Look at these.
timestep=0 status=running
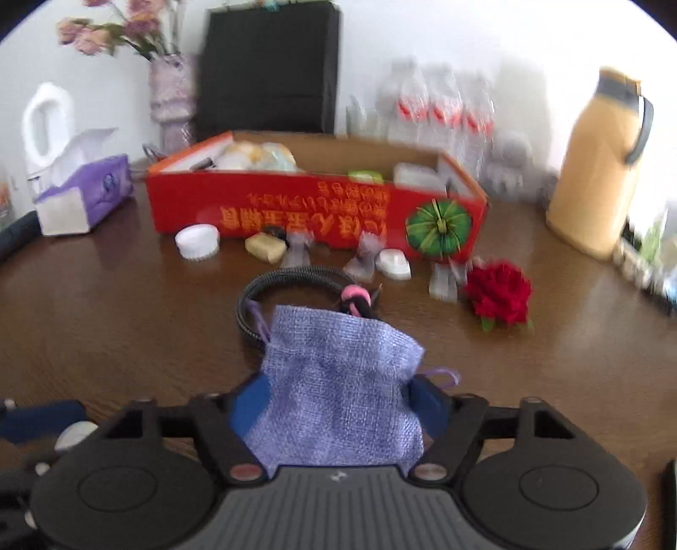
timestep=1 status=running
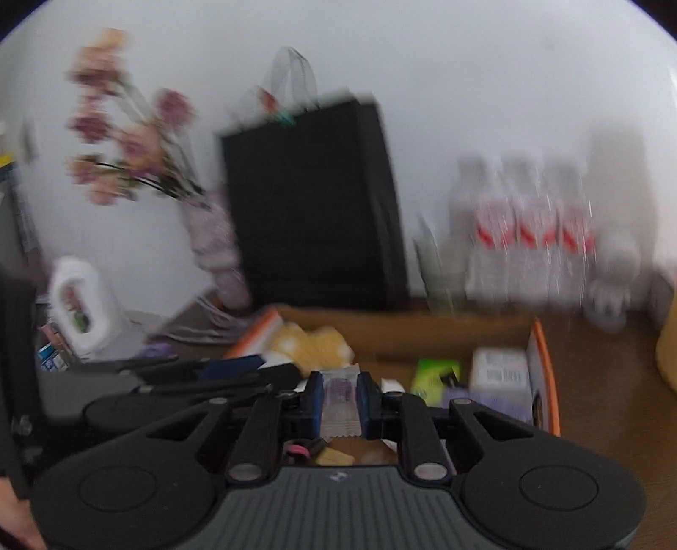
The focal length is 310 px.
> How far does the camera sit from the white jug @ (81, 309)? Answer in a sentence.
Its depth is about 39.2 centimetres.
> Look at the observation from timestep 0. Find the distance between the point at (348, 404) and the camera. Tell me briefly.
14.5 centimetres.
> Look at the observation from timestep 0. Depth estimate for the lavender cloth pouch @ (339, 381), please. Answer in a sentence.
Its depth is about 15.1 centimetres.
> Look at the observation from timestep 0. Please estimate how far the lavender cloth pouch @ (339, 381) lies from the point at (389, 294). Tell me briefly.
Just about 10.9 centimetres.
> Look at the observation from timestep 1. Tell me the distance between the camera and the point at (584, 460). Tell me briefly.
About 4.8 centimetres.
